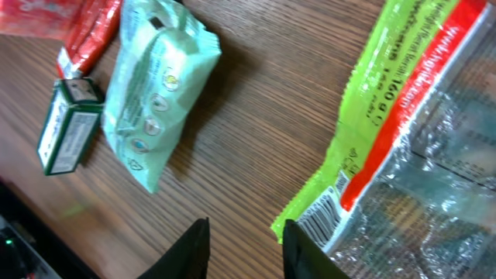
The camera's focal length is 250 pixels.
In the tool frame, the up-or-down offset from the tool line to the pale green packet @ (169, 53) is 0.058 m up.
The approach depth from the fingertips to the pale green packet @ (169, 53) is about 0.064 m.
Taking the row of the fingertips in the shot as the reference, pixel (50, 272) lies below it.
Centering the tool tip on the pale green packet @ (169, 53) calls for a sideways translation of 0.040 m left.
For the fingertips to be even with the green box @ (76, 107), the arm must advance 0.110 m.
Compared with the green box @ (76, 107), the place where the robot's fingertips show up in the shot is lower.
